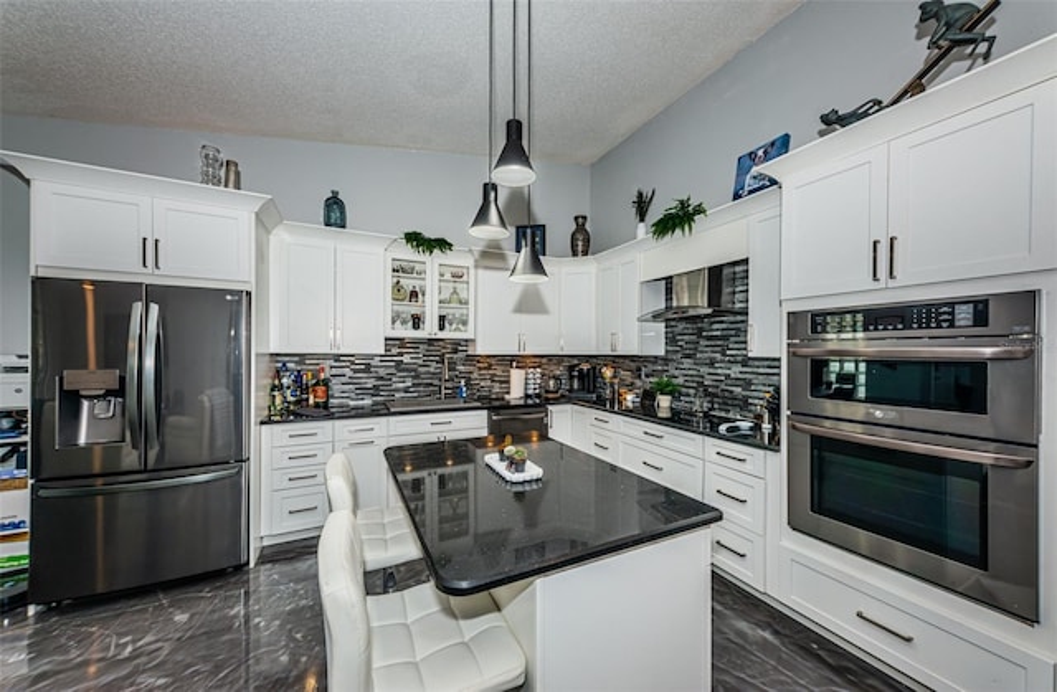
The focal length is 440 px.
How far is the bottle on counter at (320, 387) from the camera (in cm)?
370.3
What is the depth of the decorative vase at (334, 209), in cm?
371.5
